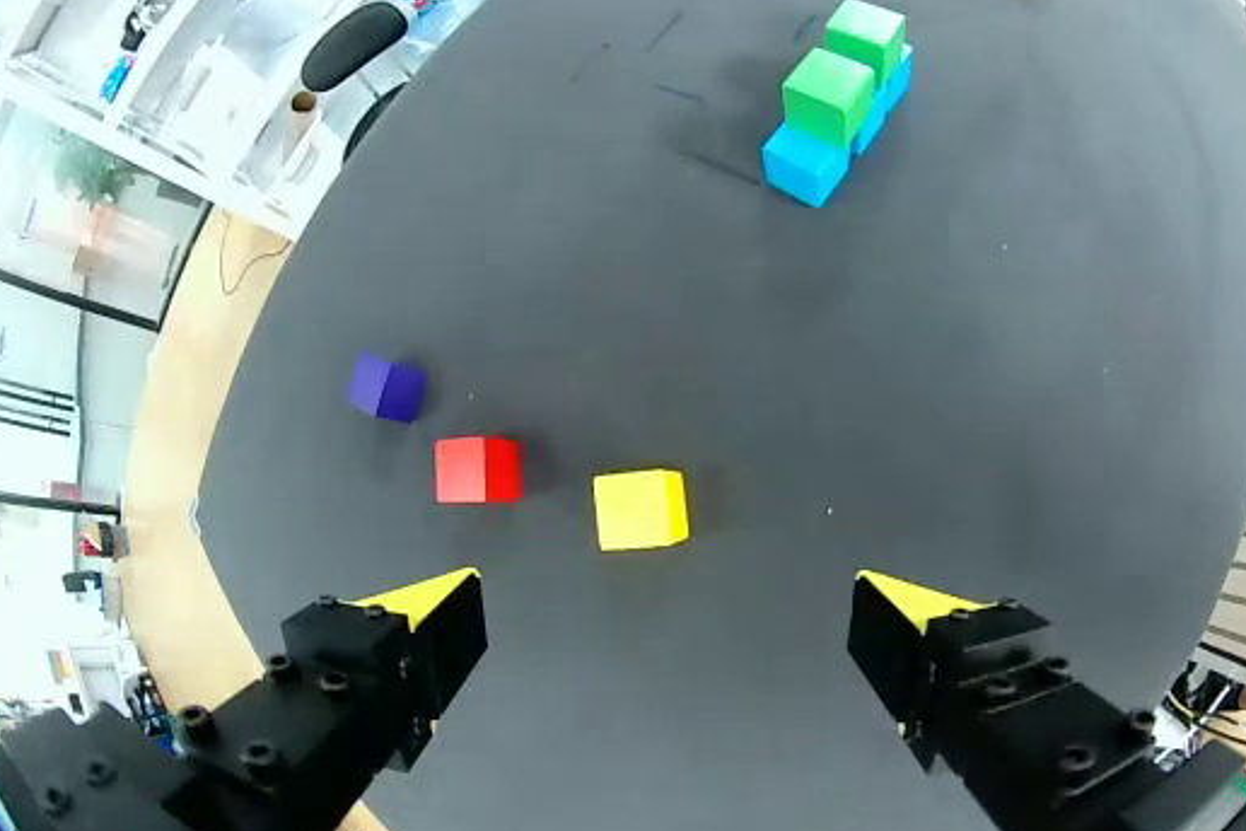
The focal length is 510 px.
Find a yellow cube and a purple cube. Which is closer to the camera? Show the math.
Yellow cube: at (641, 510), depth: about 19.3 cm
Purple cube: at (382, 385), depth: about 24.2 cm
Compare the depths: 19.3 < 24.2
Answer: yellow cube
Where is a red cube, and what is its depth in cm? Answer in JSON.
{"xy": [474, 469], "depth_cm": 21.7}
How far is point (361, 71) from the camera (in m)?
0.900
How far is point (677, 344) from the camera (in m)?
0.232
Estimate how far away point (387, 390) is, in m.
0.245
